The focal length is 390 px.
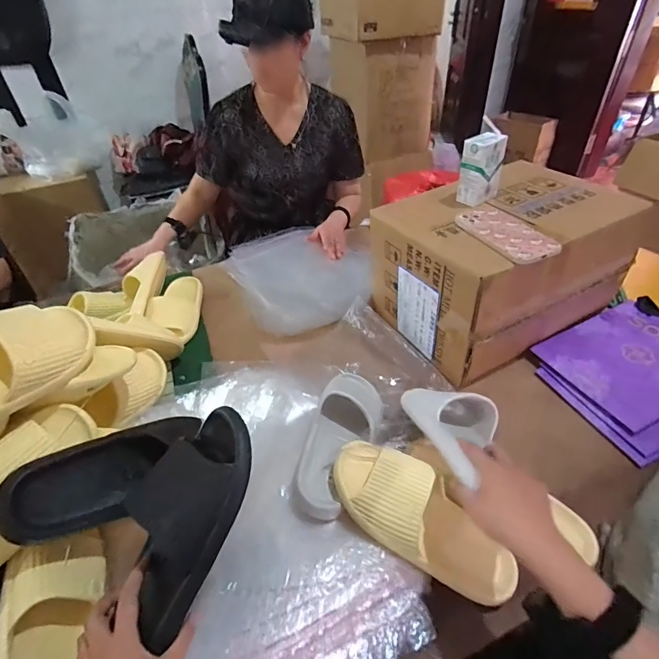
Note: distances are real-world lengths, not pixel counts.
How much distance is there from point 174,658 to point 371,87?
1.92m

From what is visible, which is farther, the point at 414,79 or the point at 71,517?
the point at 414,79

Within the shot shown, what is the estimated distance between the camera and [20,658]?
389mm

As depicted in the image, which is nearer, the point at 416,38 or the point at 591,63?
the point at 416,38

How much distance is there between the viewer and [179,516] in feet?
1.29

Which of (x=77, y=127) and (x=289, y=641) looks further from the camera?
(x=77, y=127)

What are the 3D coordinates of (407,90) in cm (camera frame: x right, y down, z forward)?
(33.6, -103.1, 170.2)

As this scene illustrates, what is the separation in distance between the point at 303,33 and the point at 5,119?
1.72m

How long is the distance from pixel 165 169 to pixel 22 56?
0.69m

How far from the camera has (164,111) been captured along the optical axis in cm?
202.8

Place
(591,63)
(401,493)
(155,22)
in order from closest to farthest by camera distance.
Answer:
(401,493)
(155,22)
(591,63)

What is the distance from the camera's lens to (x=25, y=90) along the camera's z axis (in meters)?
1.78

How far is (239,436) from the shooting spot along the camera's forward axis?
0.41 meters

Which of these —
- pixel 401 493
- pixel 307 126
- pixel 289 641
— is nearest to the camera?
pixel 289 641

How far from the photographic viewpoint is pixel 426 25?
156.9 centimetres

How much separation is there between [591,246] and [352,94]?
1592 mm

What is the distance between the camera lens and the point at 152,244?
115.1 centimetres

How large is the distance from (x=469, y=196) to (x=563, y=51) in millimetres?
2261

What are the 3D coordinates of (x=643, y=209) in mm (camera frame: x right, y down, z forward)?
(506, -194, 634)

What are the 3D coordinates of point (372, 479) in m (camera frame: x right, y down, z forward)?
(0.055, 0.190, 0.502)

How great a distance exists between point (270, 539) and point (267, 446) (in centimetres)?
13.3

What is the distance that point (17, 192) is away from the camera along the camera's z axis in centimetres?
177.3

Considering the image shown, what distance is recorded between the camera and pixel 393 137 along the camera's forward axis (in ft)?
5.93
